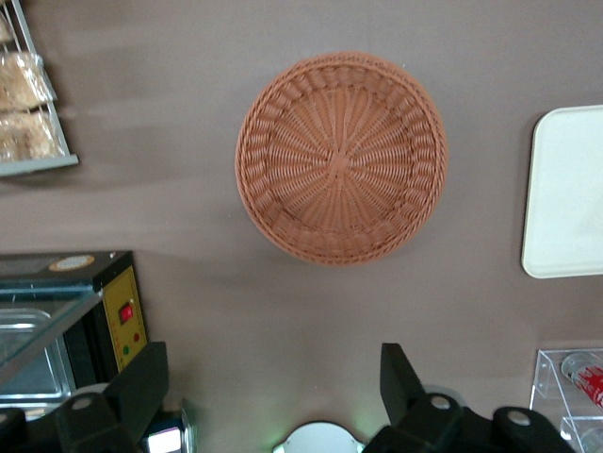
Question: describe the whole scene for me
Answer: A round brown wicker basket sits empty on a plain grey surface, with part of a whitish rounded tray at the right edge. Clear-wrapped food packs sit on a rack at upper left, and a black and yellow appliance with a glass front is below them. Black gripper parts and a white rounded object show along the bottom, and a red-labelled bottle lies in a clear holder at lower right.

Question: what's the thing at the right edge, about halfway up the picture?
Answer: an off-white tray with rounded corners

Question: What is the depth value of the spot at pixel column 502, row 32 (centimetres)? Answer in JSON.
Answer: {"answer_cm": 50.6}

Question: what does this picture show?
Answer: A wrist or gripper camera view of a grey surface with a round woven basket, a pale tray, wrapped food on a rack, a black and yellow appliance, and a bottle in a clear container.

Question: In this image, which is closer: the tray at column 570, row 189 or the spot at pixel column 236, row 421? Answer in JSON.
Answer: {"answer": "tray at column 570, row 189"}

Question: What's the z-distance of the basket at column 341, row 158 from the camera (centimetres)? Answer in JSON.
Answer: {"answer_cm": 54.3}

